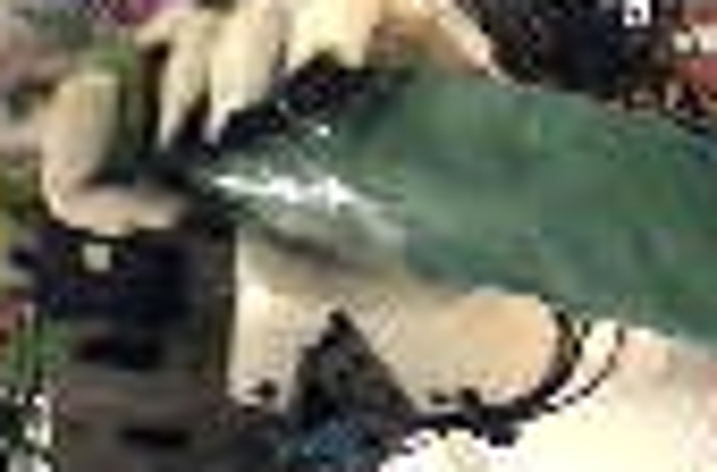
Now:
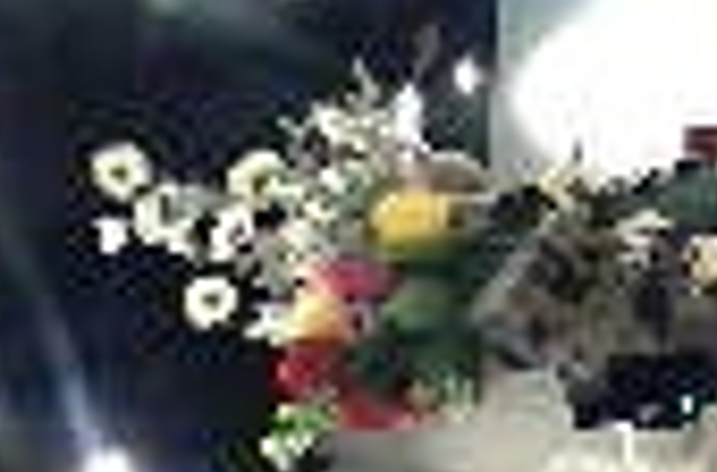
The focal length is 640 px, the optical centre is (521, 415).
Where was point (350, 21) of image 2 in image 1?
out of view
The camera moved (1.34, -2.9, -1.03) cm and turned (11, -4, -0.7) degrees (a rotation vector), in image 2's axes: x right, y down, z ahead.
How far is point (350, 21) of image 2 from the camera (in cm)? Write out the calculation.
Match in image 1: out of view, so can't triangulate
Estimated depth ≈ 375.2 cm
